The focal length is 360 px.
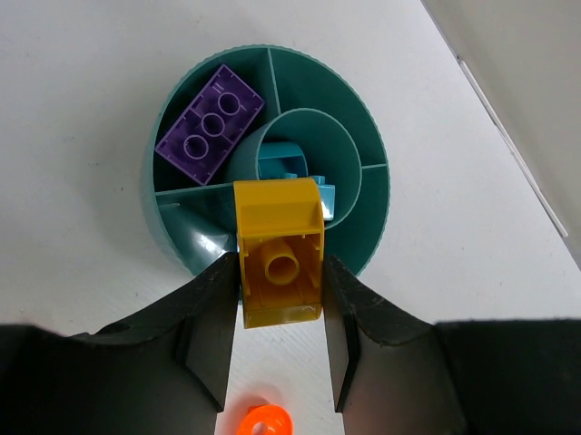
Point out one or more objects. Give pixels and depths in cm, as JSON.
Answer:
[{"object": "teal lego", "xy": [286, 163], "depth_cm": 20.8}, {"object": "teal dish", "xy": [368, 208], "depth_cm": 24.1}]

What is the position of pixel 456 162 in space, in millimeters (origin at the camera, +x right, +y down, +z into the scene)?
(191, -70, 414)

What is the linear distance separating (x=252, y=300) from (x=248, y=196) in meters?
0.041

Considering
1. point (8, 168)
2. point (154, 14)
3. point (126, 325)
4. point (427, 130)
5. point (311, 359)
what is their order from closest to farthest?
point (126, 325) → point (8, 168) → point (154, 14) → point (311, 359) → point (427, 130)

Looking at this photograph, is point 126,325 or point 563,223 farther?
point 563,223

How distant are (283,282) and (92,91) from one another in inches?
7.83

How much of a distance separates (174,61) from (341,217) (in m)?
0.183

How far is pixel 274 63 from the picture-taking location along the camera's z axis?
0.677 ft

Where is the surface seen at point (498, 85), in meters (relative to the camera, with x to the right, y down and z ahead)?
(0.265, -0.177, 0.452)

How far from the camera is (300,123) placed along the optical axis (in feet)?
0.622

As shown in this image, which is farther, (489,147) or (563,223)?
(563,223)

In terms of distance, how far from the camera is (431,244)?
0.388m

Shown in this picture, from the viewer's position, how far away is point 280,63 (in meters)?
0.207

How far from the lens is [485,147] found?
0.443 metres

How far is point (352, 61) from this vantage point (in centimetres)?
34.6

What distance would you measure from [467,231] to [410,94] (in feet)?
0.566

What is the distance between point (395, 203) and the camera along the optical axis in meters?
0.365

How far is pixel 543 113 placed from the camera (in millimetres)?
445
